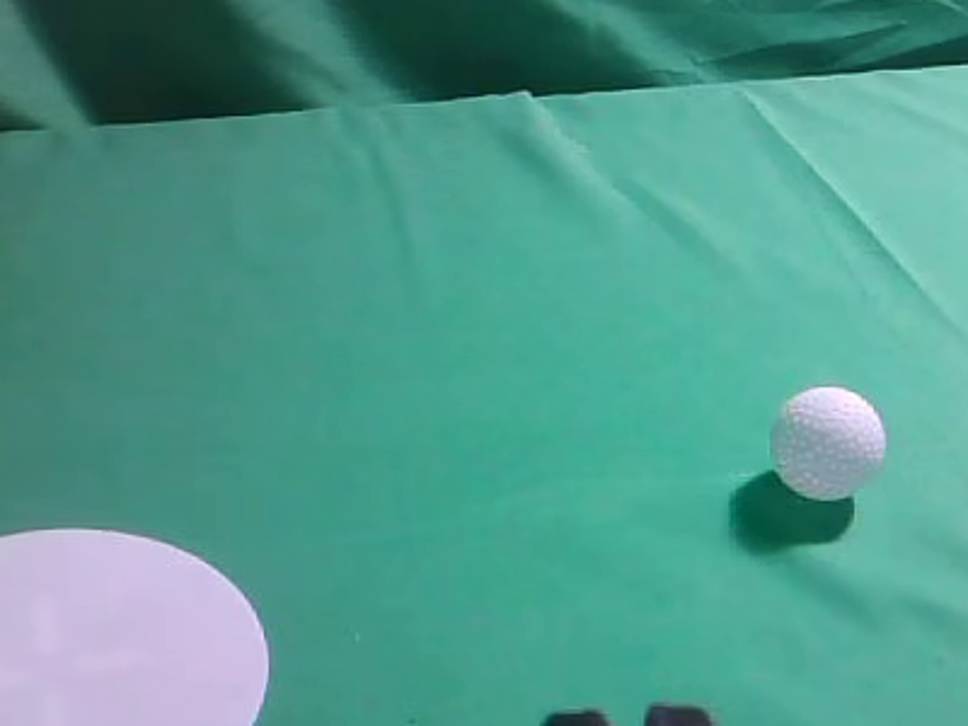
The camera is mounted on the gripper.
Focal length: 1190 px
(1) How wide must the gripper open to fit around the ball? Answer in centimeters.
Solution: 3.9 cm.
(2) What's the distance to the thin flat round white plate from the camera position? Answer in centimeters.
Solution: 33.6 cm.
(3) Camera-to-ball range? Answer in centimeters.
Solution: 39.3 cm.
